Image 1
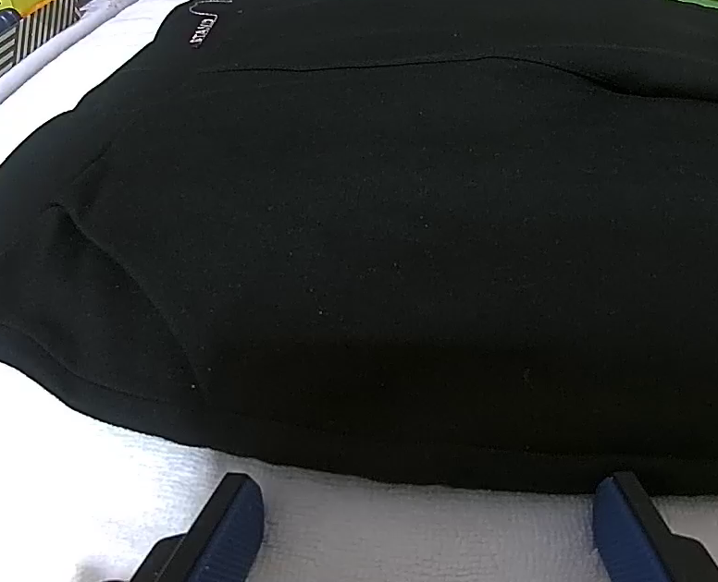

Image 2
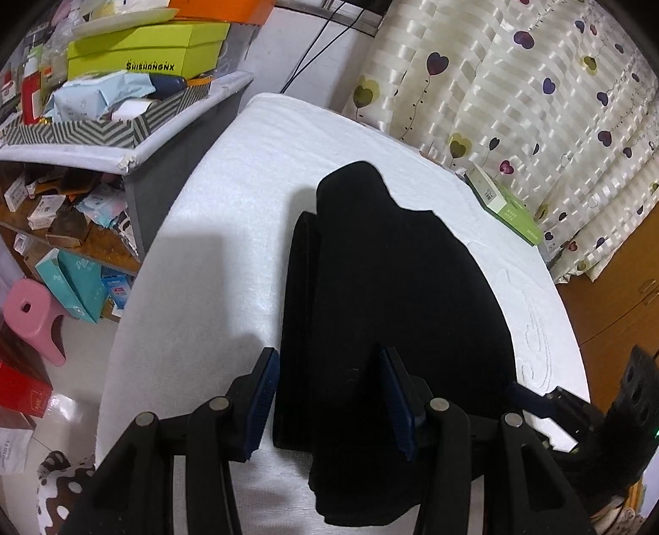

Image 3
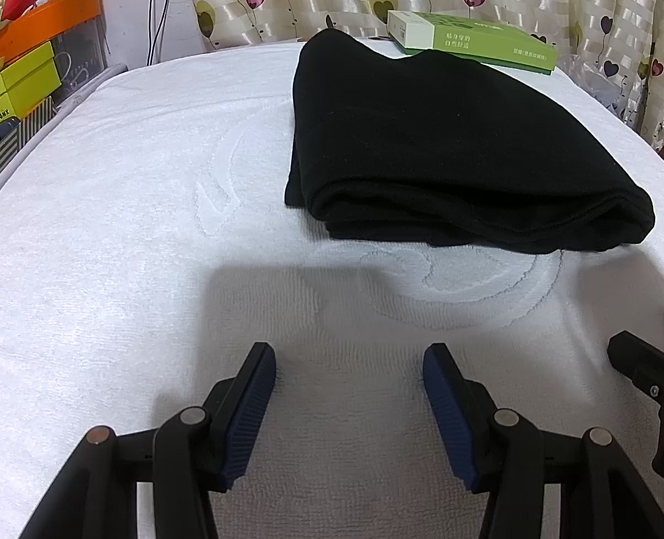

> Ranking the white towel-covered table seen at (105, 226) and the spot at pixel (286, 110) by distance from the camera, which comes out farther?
The spot at pixel (286, 110).
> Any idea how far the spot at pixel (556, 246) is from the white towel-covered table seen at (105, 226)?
23.9 cm.
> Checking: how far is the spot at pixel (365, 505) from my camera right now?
7.8 cm.
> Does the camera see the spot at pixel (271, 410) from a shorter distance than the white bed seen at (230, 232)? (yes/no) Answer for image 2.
Yes.
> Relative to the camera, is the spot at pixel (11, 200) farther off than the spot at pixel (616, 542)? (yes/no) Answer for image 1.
Yes.
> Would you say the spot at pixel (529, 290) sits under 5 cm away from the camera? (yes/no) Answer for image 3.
No.
